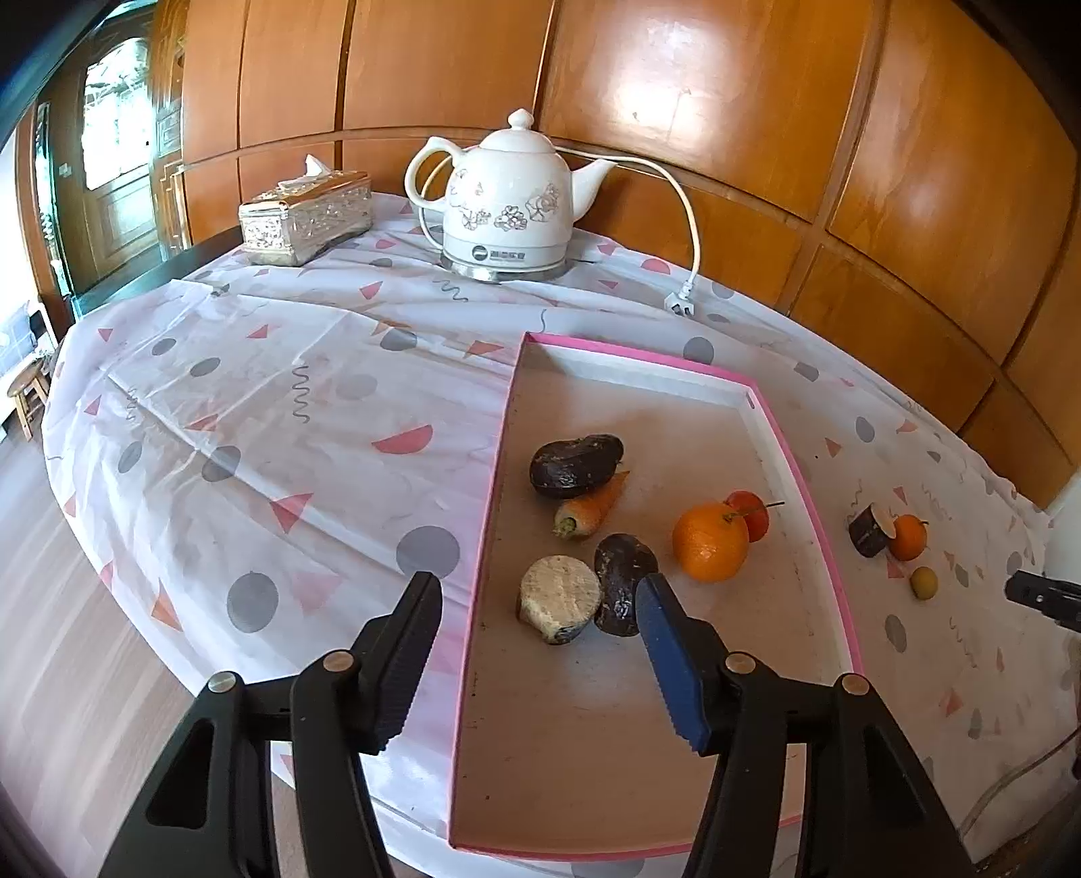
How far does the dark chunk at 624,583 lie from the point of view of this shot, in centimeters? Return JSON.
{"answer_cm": 15.4}
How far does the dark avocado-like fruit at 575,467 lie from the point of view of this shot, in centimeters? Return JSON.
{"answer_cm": 19.8}
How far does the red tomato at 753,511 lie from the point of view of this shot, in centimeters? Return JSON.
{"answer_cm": 20.6}
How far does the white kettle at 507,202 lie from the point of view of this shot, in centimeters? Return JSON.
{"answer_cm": 35.3}
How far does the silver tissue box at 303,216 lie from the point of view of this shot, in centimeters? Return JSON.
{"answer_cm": 38.4}
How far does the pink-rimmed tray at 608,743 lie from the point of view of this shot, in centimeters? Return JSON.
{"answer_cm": 14.2}
